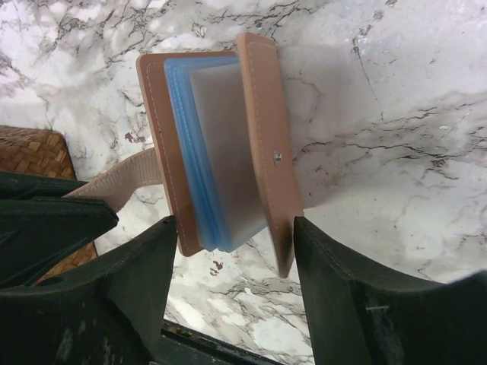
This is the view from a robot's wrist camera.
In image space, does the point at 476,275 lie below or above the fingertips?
Below
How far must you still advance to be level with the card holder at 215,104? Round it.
0.04 m
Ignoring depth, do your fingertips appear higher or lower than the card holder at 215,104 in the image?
Lower
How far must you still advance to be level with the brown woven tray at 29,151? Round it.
0.13 m
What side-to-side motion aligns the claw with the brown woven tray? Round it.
Left 0.20 m
